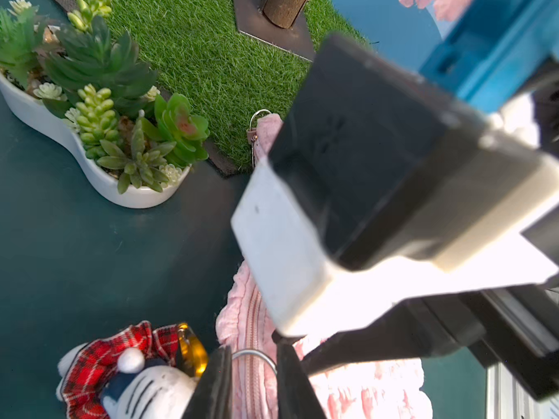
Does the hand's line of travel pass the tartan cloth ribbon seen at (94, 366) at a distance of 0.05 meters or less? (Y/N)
N
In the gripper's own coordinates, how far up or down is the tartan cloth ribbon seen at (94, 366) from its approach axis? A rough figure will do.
In the gripper's frame, the vertical correction needed to align with the tartan cloth ribbon seen at (94, 366) is 5 centimeters down.
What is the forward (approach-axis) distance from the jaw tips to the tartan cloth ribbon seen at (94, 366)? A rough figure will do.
The tartan cloth ribbon seen at (94, 366) is 3 centimeters ahead.
